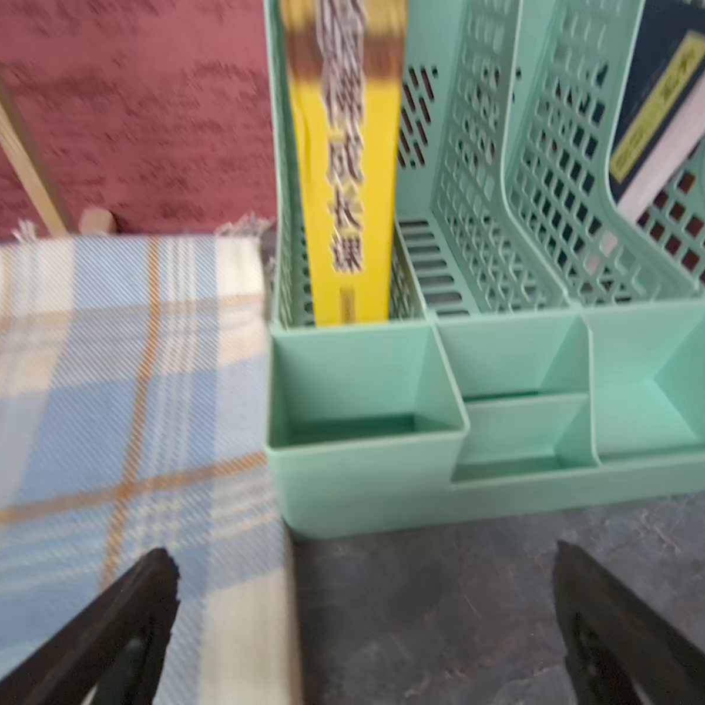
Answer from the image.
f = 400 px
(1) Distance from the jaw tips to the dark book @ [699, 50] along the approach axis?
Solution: 26.5 cm
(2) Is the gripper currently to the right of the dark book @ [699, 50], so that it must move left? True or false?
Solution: false
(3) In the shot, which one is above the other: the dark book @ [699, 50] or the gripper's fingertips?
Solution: the dark book @ [699, 50]
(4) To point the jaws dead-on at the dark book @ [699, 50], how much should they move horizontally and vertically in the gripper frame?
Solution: right 23.1 cm; up 13.6 cm
